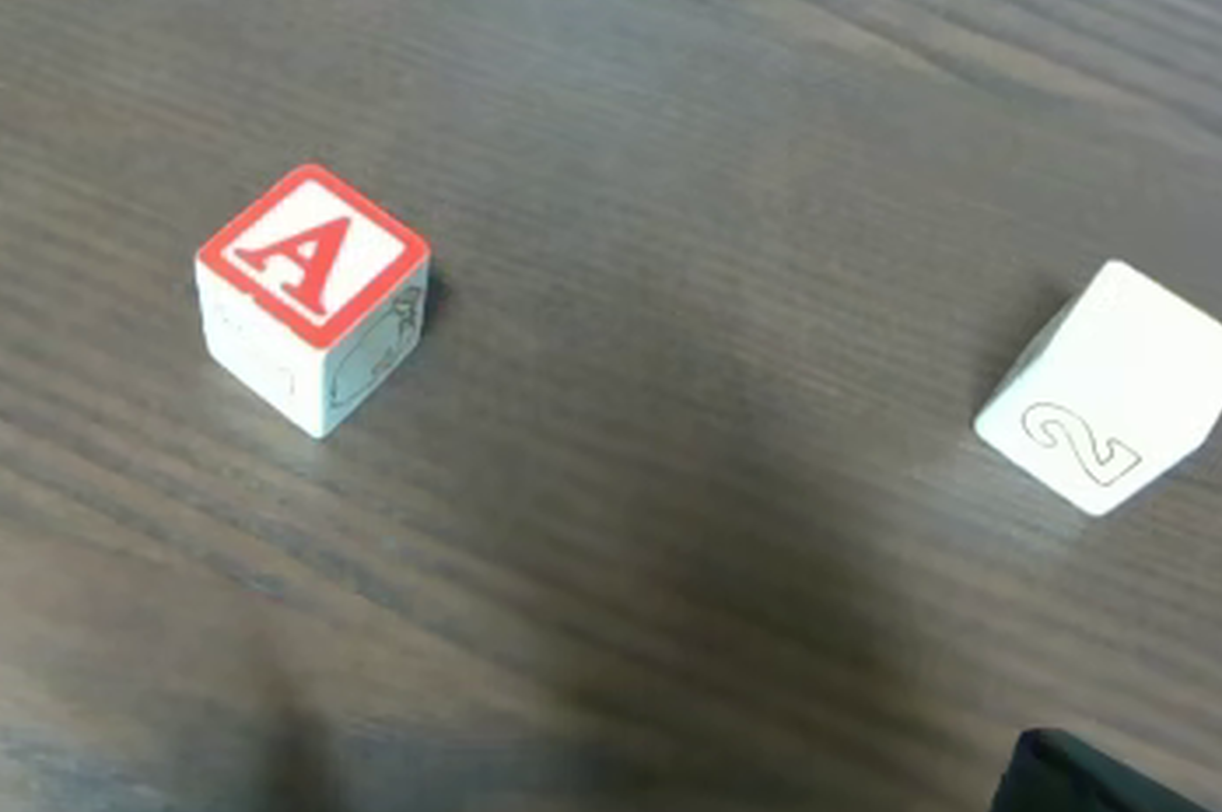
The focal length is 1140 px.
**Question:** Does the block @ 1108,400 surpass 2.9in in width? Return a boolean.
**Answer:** False

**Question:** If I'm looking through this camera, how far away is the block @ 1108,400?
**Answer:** Roughly 20.1cm.

